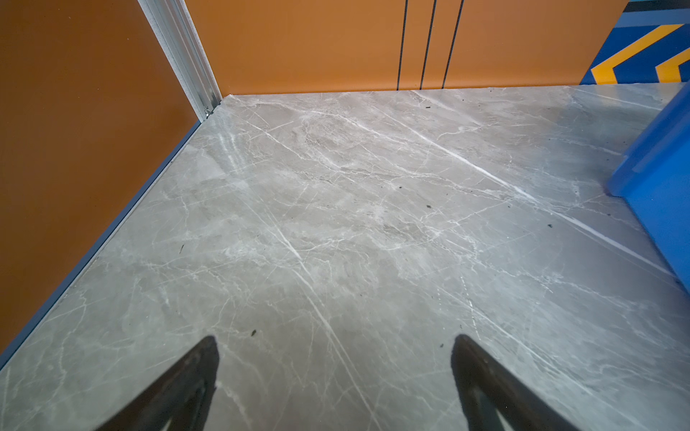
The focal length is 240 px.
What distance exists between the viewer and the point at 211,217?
0.246 meters

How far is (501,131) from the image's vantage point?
0.976ft

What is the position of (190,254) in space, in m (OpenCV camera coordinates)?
(-0.135, 0.036, 0.218)

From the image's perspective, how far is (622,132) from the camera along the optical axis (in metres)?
0.279

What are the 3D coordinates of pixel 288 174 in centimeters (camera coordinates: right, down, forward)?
(-6.0, -4.1, 28.0)

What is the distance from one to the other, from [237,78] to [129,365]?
0.427 meters

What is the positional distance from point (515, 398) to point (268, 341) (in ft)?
0.473

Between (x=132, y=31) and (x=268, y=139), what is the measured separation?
0.730 ft

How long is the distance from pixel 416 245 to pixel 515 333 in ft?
0.274

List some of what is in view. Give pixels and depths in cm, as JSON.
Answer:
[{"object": "bare grey marble-patterned tabletop", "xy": [336, 223], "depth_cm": 22.8}]

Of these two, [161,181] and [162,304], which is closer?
[162,304]

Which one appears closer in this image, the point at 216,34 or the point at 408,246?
the point at 408,246

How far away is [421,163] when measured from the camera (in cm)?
27.2

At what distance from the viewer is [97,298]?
197 mm

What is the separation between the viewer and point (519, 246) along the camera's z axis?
0.196 metres

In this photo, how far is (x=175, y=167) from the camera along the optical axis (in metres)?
0.312

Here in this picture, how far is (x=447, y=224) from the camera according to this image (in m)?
0.216
